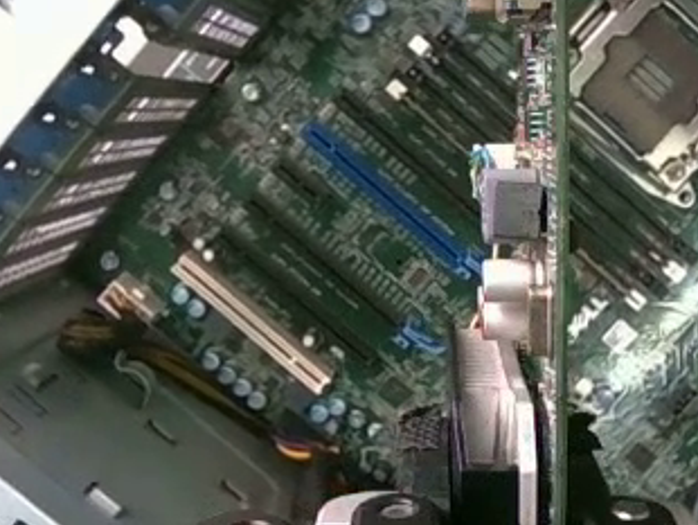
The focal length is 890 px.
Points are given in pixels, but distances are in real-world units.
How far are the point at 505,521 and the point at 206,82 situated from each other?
0.290 m

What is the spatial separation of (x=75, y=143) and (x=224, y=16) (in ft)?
0.235

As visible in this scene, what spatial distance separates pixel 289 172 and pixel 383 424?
4.81 inches

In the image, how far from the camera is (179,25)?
0.946ft

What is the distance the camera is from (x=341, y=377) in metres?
0.411

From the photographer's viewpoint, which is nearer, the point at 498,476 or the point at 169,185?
the point at 498,476

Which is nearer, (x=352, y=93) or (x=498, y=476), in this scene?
(x=498, y=476)

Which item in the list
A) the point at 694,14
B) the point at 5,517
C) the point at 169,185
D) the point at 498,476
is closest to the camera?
the point at 498,476

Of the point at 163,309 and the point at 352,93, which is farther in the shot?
the point at 163,309

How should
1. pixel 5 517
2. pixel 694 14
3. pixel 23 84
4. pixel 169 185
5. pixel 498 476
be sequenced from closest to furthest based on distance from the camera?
pixel 498 476 → pixel 23 84 → pixel 5 517 → pixel 694 14 → pixel 169 185

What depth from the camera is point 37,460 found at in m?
0.299

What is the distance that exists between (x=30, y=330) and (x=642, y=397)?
262mm

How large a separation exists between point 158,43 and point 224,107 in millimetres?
104

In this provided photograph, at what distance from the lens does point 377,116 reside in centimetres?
38.9

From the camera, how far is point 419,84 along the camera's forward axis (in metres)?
0.382

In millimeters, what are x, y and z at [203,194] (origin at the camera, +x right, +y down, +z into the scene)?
(-64, -31, 405)

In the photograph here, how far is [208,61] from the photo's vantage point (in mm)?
354

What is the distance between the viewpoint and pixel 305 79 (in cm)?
39.2

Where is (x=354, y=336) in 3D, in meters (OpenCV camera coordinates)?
(0.003, 0.033, 0.405)

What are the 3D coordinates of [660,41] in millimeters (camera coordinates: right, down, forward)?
(137, -97, 371)

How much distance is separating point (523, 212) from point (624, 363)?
0.929ft

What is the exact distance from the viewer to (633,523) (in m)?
0.109

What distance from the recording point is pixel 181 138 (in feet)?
1.320
